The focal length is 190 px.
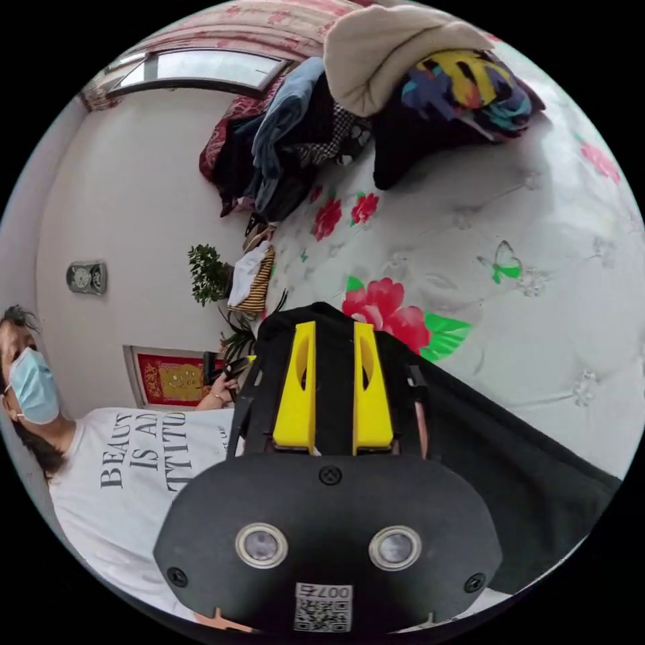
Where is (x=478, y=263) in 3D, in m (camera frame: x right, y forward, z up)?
(0.210, 0.196, 0.088)

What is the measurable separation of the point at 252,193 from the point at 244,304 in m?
0.598

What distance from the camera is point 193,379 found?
2243 millimetres

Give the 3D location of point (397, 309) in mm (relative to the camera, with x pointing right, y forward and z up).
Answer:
(127, 307, 32)

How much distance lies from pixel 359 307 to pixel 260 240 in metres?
1.116

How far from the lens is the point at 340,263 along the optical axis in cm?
46.6

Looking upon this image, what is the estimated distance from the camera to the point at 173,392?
2.153 m

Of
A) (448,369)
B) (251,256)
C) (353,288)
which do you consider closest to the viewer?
(448,369)

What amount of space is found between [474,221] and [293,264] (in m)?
0.645

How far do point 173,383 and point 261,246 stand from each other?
2439 millimetres

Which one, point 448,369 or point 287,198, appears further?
point 287,198

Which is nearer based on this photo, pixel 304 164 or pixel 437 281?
pixel 437 281

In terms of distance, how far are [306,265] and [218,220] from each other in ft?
4.953

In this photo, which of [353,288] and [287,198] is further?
[287,198]

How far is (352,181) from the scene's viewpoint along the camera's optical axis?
17.90 inches

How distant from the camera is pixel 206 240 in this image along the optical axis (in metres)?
1.493

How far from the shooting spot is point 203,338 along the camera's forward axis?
1.856m

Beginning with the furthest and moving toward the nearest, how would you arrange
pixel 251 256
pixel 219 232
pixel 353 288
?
1. pixel 219 232
2. pixel 251 256
3. pixel 353 288

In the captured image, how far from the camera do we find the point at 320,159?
508 millimetres

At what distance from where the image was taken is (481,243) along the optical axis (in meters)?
0.190

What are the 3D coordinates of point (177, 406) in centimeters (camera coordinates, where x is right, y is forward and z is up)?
(-221.7, 221.6, -118.5)

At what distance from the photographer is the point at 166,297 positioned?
1.521 meters

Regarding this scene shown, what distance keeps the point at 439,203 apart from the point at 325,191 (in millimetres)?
481
